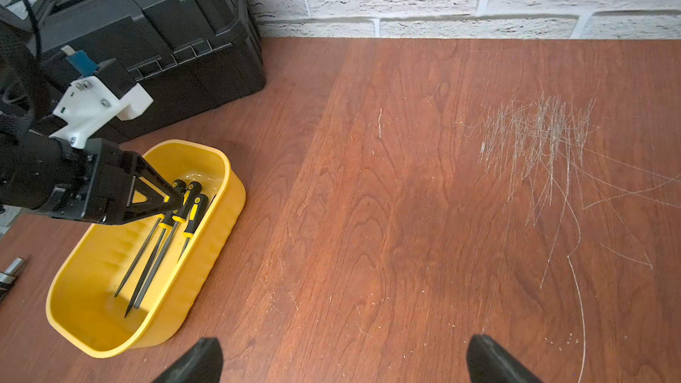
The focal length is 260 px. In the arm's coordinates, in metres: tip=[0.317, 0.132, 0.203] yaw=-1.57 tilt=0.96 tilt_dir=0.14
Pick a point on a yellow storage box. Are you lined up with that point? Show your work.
Yellow storage box: at (85, 312)
Going straight down, the gripper lands at: (385, 352)
Error right in the picture ≈ -0.366 m
Error up in the picture ≈ 0.038 m
Picture right, in the arm's axes = (cos(yaw), sin(yaw)) = (cos(-1.57), sin(-1.57)) = (0.001, -1.000)
Picture up, in the arm's axes = (-sin(yaw), cos(yaw)) = (1.000, 0.001)
Move = error right · picture right + error up · picture up = -0.366 · (0.001, -1.000) + 0.038 · (1.000, 0.001) = (0.038, 0.366) m
New position = tip + move = (0.317, 0.132) + (0.038, 0.366) = (0.355, 0.498) m
Length of the move = √(0.038² + 0.366²) = 0.368 m
Lined up (within 0.02 m)? 0.368 ≥ 0.02, so no
